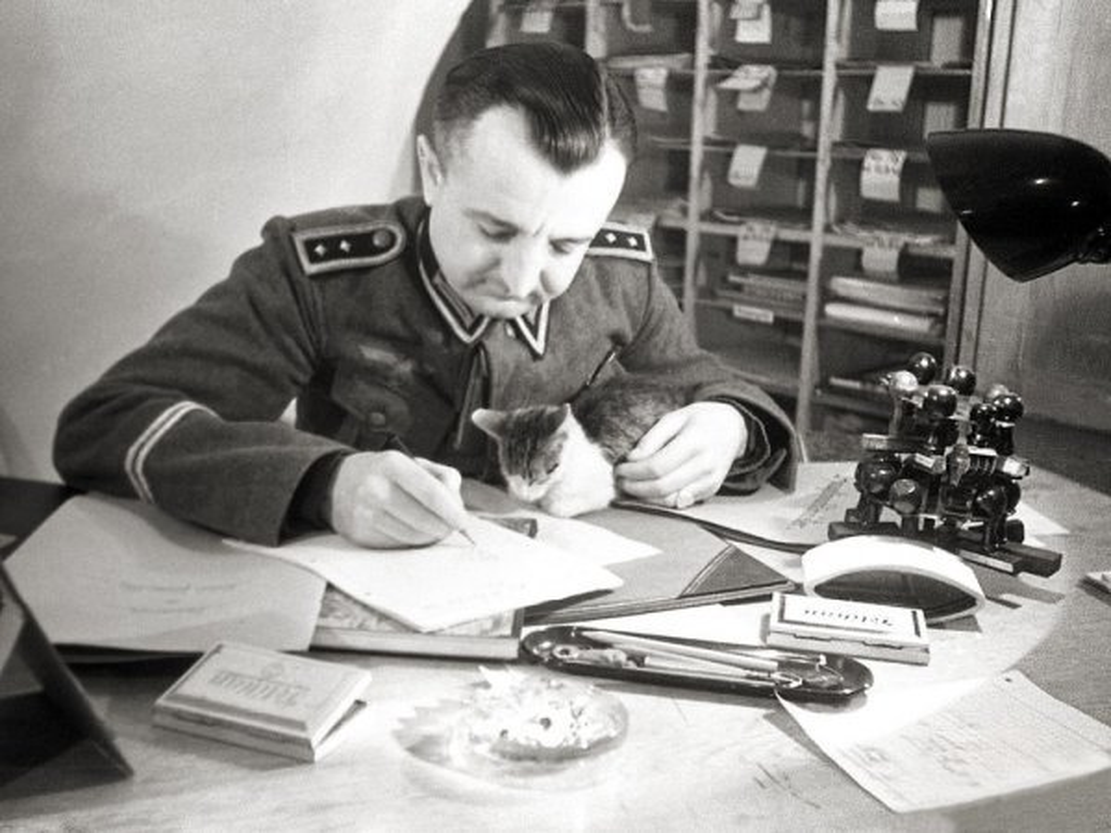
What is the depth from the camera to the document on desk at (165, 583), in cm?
70.4
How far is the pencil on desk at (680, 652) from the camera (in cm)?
65.0
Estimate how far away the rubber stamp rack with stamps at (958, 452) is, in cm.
84.0
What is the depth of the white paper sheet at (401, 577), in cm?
74.6
